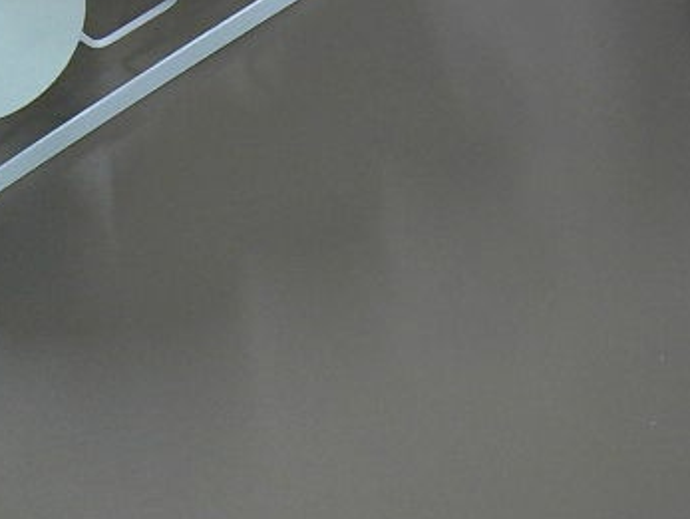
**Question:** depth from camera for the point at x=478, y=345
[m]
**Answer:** 0.370 m.

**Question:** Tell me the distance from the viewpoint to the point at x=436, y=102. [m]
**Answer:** 0.396 m.

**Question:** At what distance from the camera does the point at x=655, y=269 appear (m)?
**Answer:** 0.363 m.

